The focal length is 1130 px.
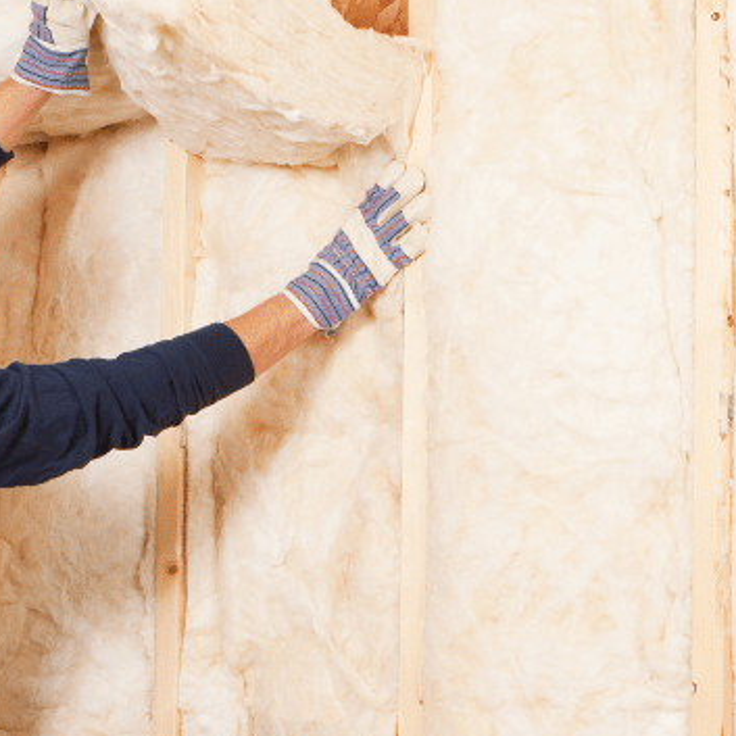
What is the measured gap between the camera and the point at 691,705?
59.9 inches

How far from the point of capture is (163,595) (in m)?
1.95

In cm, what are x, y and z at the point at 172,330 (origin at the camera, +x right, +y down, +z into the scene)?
(-34, -6, 196)

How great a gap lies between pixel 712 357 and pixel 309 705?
0.86 metres

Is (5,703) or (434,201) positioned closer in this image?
(434,201)

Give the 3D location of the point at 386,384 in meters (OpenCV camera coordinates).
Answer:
(0.03, 0.03, 1.83)

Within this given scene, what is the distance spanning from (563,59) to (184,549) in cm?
103

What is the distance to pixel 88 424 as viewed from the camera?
4.75ft

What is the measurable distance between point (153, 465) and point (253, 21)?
2.59ft

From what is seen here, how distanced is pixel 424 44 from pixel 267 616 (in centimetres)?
97

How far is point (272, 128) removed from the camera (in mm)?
1743

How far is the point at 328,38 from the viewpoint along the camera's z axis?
1.67 m

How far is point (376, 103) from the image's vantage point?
1713 millimetres

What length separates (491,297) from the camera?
5.52ft

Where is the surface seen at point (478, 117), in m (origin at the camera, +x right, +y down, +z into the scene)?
(0.17, -0.38, 1.74)

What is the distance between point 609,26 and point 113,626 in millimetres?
1308

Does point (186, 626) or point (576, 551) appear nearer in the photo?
point (576, 551)

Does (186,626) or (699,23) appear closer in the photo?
(699,23)

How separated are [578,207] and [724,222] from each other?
0.67ft

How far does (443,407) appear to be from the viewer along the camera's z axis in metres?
1.72

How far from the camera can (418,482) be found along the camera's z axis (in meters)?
1.74
